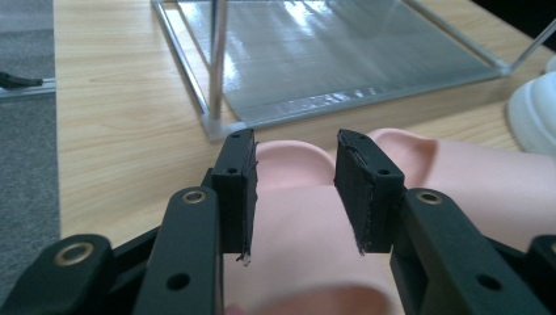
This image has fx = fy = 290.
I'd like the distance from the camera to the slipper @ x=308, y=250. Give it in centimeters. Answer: ~13.5 cm
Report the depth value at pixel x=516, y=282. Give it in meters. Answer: ~0.049 m
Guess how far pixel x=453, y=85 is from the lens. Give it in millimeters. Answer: ~392 mm
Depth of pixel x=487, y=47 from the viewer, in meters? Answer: ~0.504 m
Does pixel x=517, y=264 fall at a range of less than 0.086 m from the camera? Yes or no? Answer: Yes
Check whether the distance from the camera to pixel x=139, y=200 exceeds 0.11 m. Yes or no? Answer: Yes
